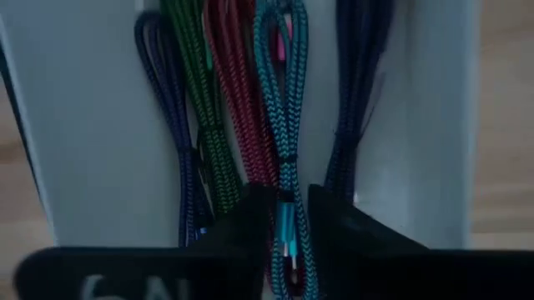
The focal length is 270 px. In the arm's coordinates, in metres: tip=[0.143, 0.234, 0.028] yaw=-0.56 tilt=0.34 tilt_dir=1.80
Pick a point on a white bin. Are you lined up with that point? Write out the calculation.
White bin: pixel (103, 153)
Where the gripper would land: (296, 195)
Gap right in the picture ≈ -0.074 m
Gap up in the picture ≈ 0.020 m
Picture right, in the arm's axes = (cos(yaw), sin(yaw)) = (cos(-0.56), sin(-0.56)) = (0.847, -0.531)
Picture up, in the arm's axes = (-sin(yaw), cos(yaw)) = (0.531, 0.847)
Move = gap right * picture right + gap up * picture up = -0.074 * (0.847, -0.531) + 0.020 * (0.531, 0.847) = (-0.052, 0.056) m
Goal = tip + move = (0.143, 0.234) + (-0.052, 0.056) = (0.091, 0.290) m
Distance to move = sqrt((-0.052)^2 + 0.056^2) = 0.076 m
Lined up (within 0.02 m)? 0.076 >= 0.02, so no
